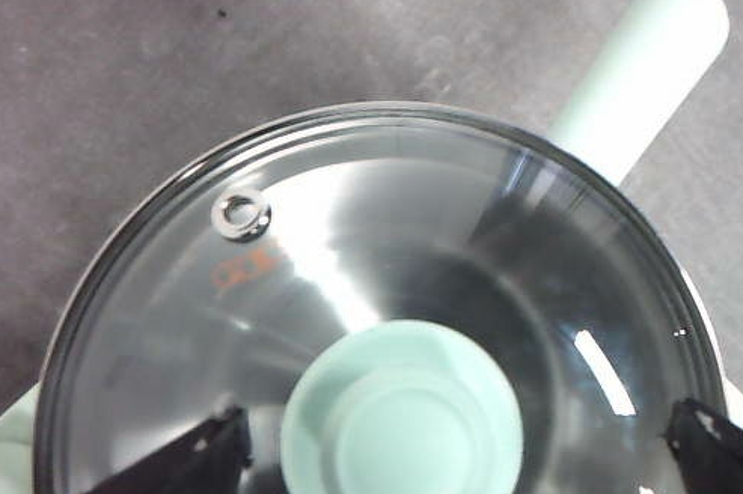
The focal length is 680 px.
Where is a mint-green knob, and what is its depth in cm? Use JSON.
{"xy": [403, 445], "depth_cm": 11.6}
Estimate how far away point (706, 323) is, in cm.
17.0
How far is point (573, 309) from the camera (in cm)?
16.7
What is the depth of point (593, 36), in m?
0.336
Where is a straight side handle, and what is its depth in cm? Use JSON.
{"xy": [639, 79], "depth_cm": 20.2}
